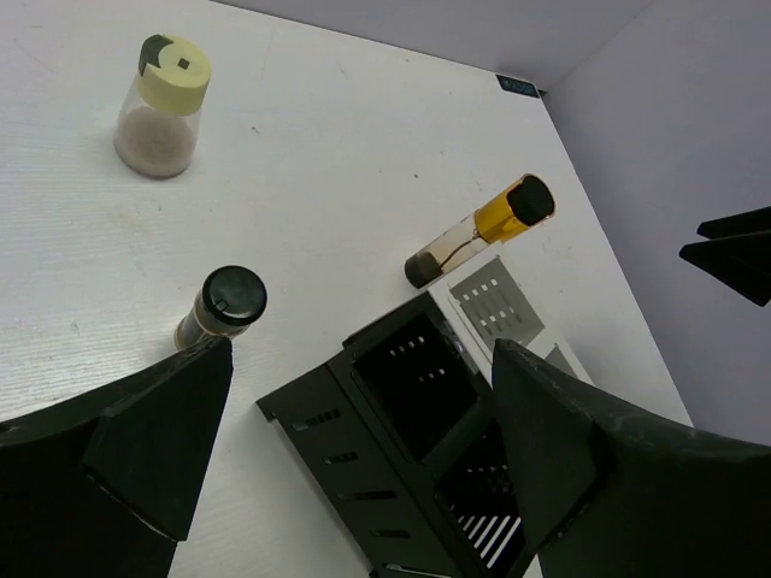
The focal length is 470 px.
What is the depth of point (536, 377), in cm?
10.7
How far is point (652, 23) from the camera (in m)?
0.767
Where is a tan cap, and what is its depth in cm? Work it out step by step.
Pixel: (175, 71)
Edge pixels: (160, 110), (184, 39)
Size in the image = √((184 − 160)² + (110 − 39)²) = 75 px
Physical size ≈ 5.5 cm
Distance from the camera = focal length × physical size / size in the image = 470 × 5.5 / 75 = 34.5 cm
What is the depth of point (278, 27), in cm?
56.0
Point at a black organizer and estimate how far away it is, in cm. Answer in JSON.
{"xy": [413, 464], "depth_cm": 29.1}
